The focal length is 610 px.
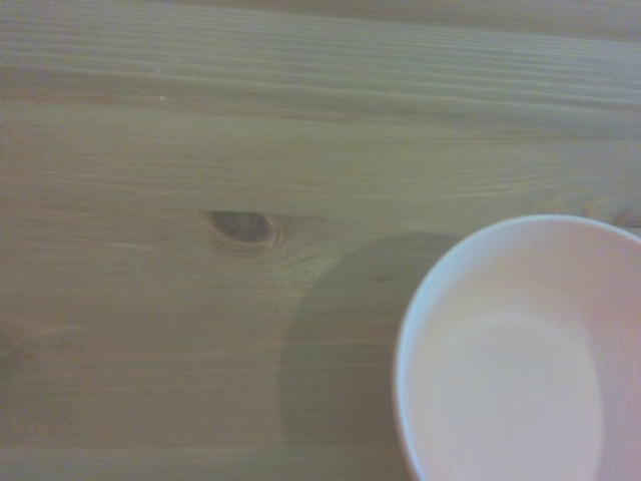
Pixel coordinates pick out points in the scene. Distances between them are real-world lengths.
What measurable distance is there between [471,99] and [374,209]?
3.19 inches

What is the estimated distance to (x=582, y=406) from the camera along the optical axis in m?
0.259

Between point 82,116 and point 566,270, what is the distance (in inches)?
8.63

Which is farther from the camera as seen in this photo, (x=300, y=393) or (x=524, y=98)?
(x=524, y=98)

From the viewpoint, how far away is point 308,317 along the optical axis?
257 millimetres

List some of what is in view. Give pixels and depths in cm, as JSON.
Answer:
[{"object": "bowl", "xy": [522, 362], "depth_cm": 26.2}]

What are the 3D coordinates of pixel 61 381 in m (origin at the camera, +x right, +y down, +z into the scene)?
(-0.097, 0.052, 0.235)

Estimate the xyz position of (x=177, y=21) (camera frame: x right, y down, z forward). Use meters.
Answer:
(-0.068, -0.107, 0.299)

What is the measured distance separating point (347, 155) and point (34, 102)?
0.460 ft

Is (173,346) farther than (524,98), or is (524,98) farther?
(524,98)

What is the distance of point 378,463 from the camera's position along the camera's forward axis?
24.1 centimetres

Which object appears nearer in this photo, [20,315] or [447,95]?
[20,315]

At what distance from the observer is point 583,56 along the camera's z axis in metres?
0.327

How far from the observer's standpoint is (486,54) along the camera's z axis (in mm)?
319

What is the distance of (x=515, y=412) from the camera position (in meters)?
0.255

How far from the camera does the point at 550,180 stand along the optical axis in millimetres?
297

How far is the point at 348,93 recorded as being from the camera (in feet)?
0.980

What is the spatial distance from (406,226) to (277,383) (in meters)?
0.090
